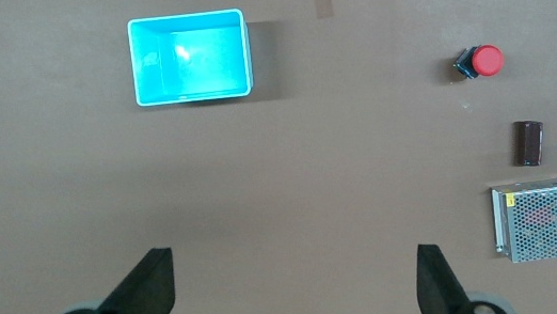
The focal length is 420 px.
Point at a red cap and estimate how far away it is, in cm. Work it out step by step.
Location: (487, 58)
Edges: (472, 60), (503, 60)
Apparent size = 503 - 472 = 31 px
True size ≈ 3.9 cm
Distance = focal length × true size / apparent size = 420 × 3.9 / 31 = 52.8 cm
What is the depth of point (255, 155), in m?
0.592
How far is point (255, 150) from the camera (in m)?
0.592
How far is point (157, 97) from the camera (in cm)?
55.7
